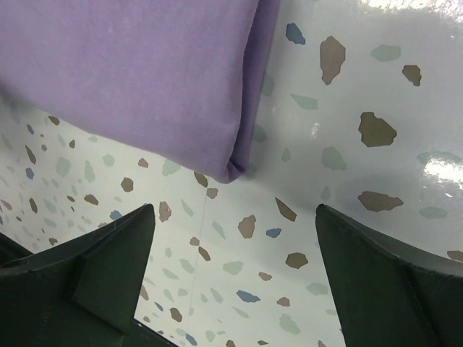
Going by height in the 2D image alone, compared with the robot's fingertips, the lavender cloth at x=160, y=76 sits higher.
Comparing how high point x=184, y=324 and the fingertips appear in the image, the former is lower.
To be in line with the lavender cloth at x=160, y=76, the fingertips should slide 4.0 cm left.
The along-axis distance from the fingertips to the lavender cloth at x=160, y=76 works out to 5.7 cm.
